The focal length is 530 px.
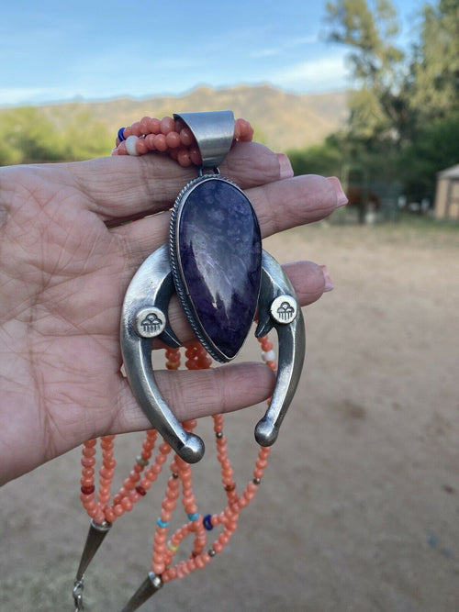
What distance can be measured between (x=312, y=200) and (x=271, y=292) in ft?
0.91

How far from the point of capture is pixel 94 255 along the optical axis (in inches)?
52.1

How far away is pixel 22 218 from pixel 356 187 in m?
13.0

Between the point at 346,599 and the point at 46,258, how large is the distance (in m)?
1.59

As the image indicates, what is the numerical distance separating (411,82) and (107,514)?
75.9 feet

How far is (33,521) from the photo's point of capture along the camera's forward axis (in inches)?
88.5

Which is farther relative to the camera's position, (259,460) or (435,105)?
(435,105)

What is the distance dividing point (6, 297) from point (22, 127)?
16.6 meters

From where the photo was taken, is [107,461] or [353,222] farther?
[353,222]

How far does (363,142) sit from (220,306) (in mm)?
21190

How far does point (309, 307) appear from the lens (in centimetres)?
503

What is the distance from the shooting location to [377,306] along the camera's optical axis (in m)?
5.13

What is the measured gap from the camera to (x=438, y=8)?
2048 cm

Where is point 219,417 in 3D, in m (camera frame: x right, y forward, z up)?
(-0.03, 1.48, -0.31)

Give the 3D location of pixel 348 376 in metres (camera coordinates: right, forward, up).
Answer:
(0.80, 3.57, -0.47)

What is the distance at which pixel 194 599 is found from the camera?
1943 mm

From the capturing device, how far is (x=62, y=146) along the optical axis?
15.9 m

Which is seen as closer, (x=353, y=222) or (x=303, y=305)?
(x=303, y=305)

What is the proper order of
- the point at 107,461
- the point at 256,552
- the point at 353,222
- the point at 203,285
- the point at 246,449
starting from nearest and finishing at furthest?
1. the point at 203,285
2. the point at 107,461
3. the point at 256,552
4. the point at 246,449
5. the point at 353,222

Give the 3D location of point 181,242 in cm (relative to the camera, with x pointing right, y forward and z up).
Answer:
(-11, 120, 14)

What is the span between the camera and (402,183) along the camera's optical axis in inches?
583

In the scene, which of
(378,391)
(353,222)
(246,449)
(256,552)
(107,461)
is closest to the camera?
(107,461)

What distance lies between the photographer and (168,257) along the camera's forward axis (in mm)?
1257
